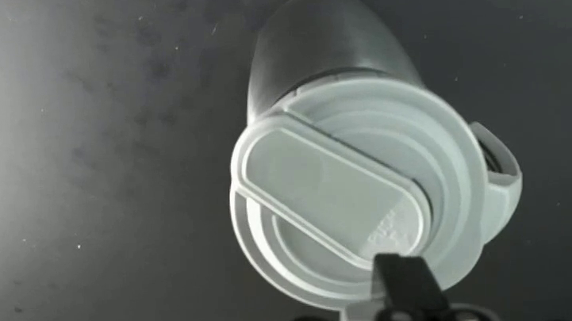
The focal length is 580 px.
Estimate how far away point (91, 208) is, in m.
0.459
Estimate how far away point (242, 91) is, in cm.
41.7
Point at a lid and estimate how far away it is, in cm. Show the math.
Pixel: (359, 172)
Edges: (231, 213), (484, 163)
Apparent span = √((484 − 231)² + (213 − 163)²) = 258 px
True span ≈ 8.7 cm
Distance = focal length × true span / apparent span = 580 × 8.7 / 258 = 19.6 cm
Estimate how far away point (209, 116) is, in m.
0.426
